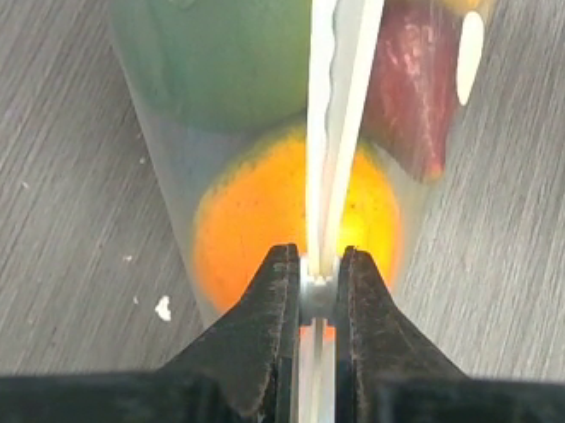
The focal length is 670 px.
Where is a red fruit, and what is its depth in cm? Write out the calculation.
Pixel: (412, 103)
Edge pixels: (400, 164), (431, 3)
Size in pixels = √((431 − 400)² + (164 − 3)²) = 164 px
Real size ≈ 5.3 cm
Distance = focal length × real size / size in pixels = 670 × 5.3 / 164 = 21.7 cm
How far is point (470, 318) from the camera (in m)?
0.315
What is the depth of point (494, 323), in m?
0.316
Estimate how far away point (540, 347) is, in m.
0.317
